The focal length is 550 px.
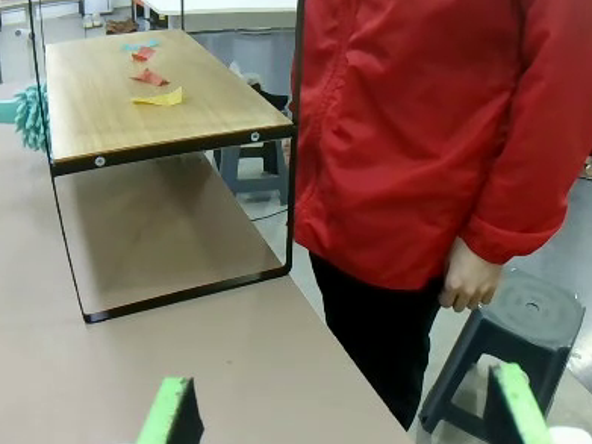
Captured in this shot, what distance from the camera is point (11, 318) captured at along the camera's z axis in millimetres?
493

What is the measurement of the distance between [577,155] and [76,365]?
19.22 inches

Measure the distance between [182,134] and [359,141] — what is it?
7.90 inches

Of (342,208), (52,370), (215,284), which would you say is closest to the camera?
(52,370)

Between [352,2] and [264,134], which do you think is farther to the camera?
[352,2]

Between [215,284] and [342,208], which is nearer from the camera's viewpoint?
[215,284]

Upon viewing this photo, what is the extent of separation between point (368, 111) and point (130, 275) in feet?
0.973

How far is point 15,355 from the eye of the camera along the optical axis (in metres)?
0.449

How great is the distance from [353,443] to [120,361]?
0.210 metres

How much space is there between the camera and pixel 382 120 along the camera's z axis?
547 millimetres

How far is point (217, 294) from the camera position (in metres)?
0.527

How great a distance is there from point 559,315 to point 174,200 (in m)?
0.944

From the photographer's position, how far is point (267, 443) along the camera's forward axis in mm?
375

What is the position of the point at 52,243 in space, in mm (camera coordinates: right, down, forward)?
(-288, 24, 609)

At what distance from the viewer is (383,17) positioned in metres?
0.488

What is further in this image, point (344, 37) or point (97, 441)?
point (344, 37)

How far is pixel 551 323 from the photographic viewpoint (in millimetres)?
1157

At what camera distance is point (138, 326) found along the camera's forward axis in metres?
0.485

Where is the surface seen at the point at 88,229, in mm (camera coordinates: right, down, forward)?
(-249, 9, 632)

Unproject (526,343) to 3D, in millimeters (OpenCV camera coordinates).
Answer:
(507, 267, 1125)

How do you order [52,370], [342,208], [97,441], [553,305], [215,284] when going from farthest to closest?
[553,305] → [342,208] → [215,284] → [52,370] → [97,441]

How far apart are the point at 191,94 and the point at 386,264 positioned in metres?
0.282

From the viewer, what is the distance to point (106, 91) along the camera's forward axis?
536 mm
